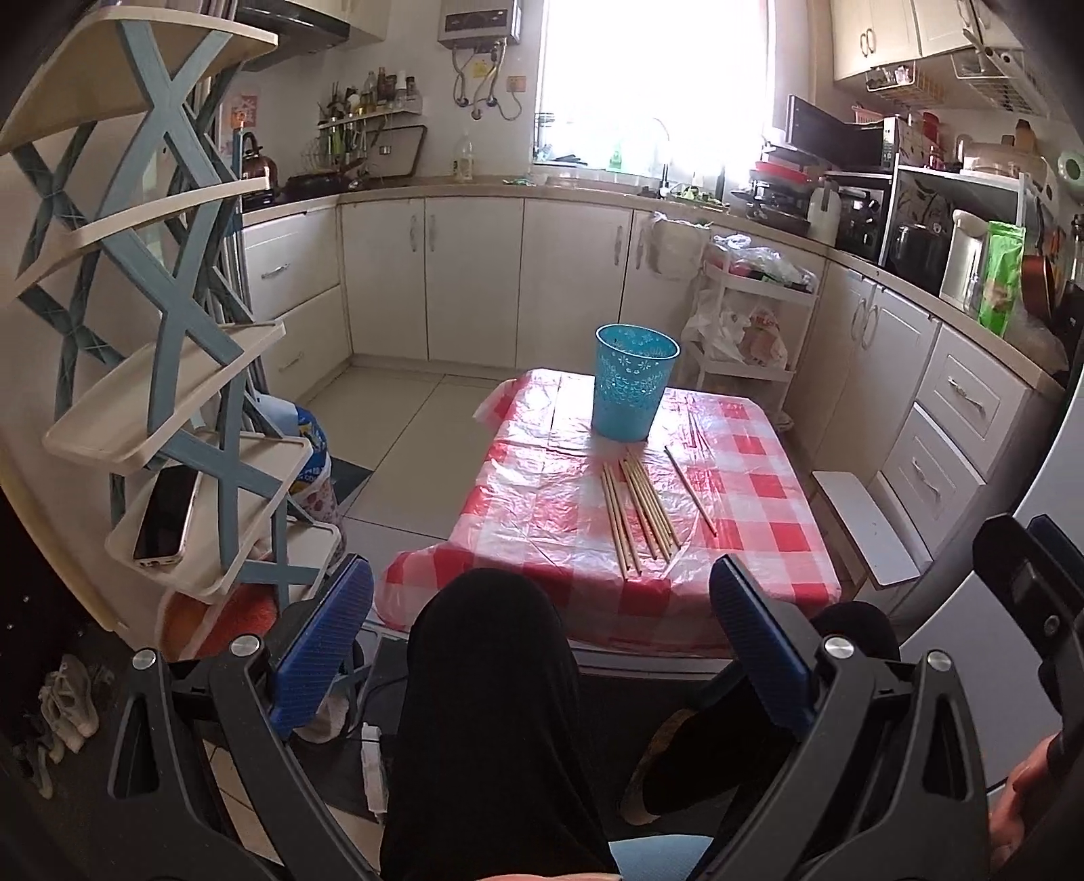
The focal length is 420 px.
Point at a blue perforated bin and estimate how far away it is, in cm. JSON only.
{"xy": [634, 362], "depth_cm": 57.9}
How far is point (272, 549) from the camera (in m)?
0.399
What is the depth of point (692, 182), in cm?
160.7
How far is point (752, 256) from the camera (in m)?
1.025
